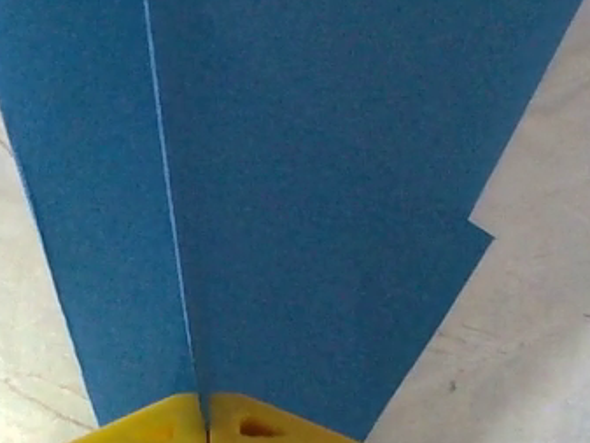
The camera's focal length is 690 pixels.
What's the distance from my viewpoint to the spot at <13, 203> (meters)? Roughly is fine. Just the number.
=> 0.11
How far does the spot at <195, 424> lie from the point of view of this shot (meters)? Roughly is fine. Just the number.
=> 0.08
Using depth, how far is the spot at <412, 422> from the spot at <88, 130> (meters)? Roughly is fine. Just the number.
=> 0.07
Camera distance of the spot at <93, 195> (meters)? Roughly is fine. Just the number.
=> 0.11
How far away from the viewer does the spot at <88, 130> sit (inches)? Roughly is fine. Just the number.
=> 4
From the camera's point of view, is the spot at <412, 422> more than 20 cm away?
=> no
